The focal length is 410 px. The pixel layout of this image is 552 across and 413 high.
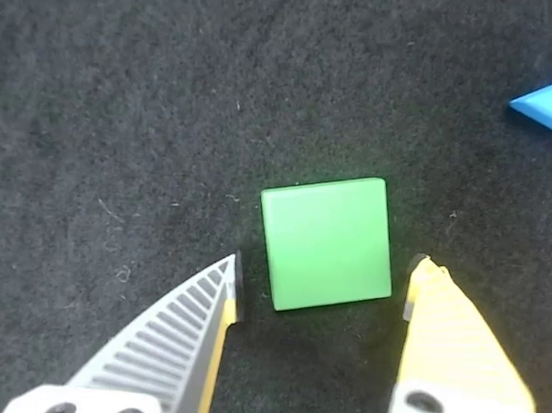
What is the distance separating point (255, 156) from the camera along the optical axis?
0.133m

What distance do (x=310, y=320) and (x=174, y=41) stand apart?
0.328ft

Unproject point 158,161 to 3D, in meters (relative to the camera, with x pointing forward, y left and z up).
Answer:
(0.130, 0.037, 0.014)

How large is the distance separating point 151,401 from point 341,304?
0.080 meters

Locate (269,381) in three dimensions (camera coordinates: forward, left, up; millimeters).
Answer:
(140, 2, -60)

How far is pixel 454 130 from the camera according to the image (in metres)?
0.137

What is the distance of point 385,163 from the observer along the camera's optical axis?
13.6 centimetres

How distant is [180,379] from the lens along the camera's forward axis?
3.30 inches

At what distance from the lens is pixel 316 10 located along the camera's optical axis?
130mm

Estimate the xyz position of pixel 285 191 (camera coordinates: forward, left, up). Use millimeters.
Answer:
(125, -3, 5)

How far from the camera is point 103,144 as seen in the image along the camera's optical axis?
0.422 ft

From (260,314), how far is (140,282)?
4.1cm

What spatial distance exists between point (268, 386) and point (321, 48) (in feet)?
0.370

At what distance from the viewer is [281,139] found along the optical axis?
0.435 ft

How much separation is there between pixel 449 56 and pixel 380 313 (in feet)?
0.286

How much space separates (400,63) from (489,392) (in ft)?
0.323

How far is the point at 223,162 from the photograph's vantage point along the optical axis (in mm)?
132

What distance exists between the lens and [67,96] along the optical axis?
126 mm
